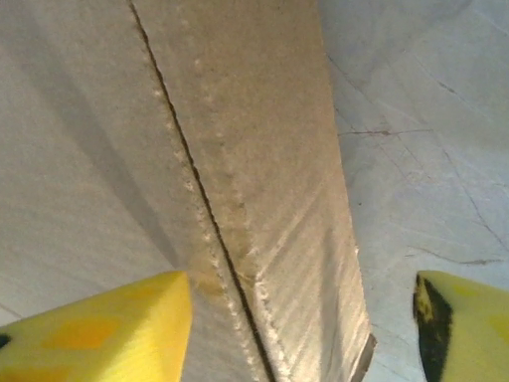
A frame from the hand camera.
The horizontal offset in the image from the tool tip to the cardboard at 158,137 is 3 centimetres to the left.
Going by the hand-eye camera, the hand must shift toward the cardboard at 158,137 up.
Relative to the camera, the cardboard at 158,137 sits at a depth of 8 centimetres.
